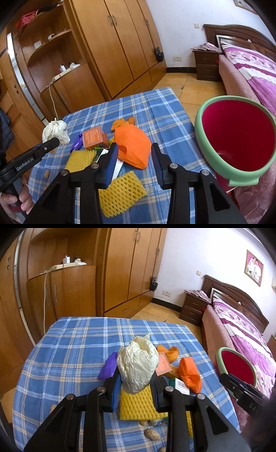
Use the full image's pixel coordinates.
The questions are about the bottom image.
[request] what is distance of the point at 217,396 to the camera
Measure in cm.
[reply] Estimated at 19.5 centimeters.
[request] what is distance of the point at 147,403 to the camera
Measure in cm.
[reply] Estimated at 14.3 centimeters.
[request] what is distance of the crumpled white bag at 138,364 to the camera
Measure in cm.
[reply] Estimated at 9.5 centimeters.
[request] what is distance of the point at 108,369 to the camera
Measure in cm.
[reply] Estimated at 20.7 centimeters.
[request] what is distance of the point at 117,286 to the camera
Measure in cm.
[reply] Estimated at 85.0 centimeters.
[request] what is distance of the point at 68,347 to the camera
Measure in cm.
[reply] Estimated at 25.3 centimeters.
